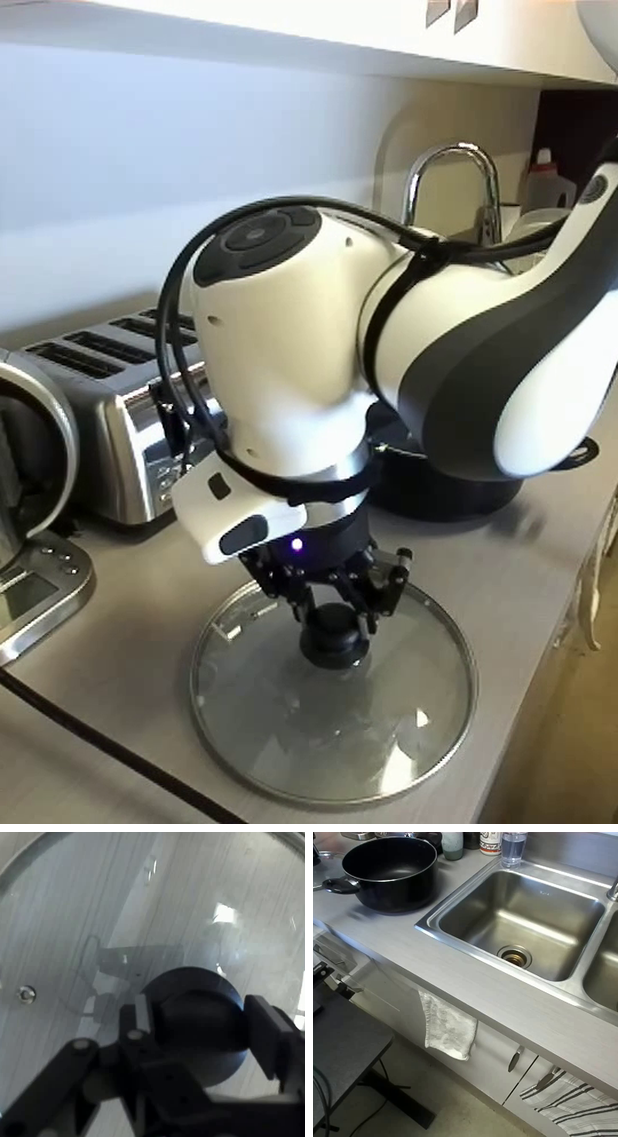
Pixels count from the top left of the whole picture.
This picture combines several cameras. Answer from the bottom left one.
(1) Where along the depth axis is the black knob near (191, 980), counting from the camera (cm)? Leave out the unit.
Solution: 16.9
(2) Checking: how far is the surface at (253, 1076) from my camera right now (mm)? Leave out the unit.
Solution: 220
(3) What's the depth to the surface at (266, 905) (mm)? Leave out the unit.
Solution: 207
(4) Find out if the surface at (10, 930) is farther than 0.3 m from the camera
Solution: nope
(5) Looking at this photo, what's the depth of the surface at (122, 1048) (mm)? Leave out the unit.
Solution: 121
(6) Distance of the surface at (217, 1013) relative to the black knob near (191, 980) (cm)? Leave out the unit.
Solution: 2.1
